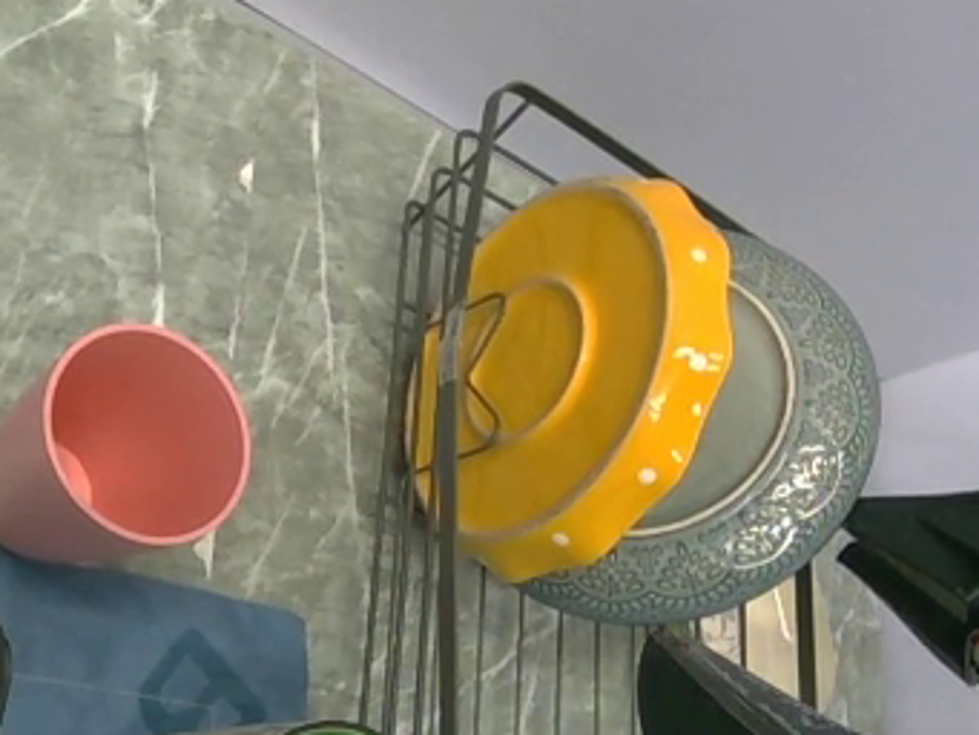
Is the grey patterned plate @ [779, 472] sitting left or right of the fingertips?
Right for the grey patterned plate @ [779, 472].

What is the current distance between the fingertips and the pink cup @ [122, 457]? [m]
About 0.319 m straight-line.

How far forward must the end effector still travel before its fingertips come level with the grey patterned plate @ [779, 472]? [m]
Looks like 0.232 m.

